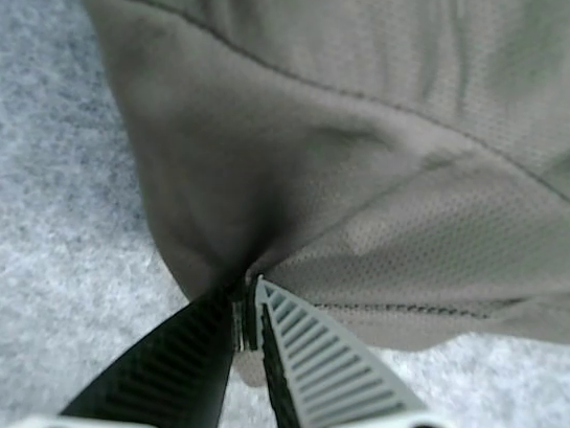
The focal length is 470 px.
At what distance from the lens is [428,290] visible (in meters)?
0.124

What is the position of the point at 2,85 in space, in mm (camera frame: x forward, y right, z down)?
(107, -65, -30)

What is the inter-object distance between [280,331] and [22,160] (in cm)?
7.5

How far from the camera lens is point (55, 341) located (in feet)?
0.449

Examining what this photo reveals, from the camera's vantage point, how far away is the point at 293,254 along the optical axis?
124 millimetres

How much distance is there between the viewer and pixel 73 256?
125 mm

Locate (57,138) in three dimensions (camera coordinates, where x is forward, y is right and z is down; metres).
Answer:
(0.112, -0.055, -0.018)

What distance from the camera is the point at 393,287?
0.124 metres

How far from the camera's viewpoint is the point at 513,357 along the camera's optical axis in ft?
0.466

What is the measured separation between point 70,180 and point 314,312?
0.223ft

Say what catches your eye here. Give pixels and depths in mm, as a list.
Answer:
- cloth [357,156]: 115 mm

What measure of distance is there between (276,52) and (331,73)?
13mm

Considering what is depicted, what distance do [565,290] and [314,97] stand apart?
0.270ft

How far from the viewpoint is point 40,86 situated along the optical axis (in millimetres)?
108

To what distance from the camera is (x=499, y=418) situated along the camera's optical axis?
152 mm
